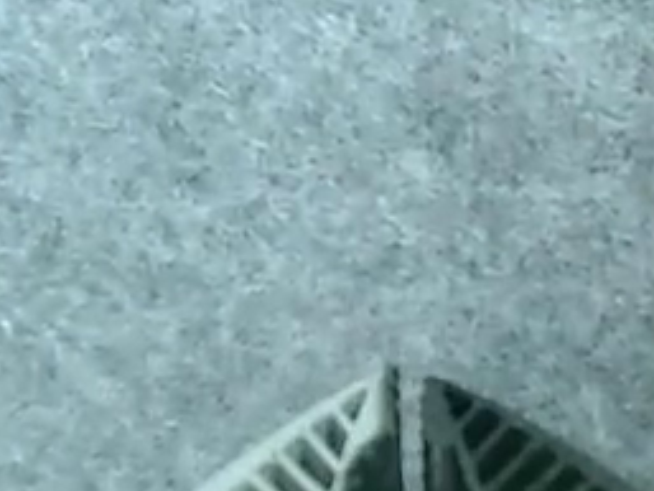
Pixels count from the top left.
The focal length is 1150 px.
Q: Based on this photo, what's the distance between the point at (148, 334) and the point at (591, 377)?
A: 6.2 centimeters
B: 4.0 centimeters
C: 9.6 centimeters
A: A
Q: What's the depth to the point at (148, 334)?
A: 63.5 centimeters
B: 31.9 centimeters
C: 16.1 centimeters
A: C
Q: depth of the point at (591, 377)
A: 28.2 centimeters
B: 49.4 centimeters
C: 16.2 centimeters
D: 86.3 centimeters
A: C
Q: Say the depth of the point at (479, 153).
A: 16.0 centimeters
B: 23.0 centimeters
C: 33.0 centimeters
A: A
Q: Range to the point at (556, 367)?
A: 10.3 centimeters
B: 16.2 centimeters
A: B
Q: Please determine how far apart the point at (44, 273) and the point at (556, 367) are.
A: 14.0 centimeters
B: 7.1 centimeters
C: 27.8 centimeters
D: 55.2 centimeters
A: B
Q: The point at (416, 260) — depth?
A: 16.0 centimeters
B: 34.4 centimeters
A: A
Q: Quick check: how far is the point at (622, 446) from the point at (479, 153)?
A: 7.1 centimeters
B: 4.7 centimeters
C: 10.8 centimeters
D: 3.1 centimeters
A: B
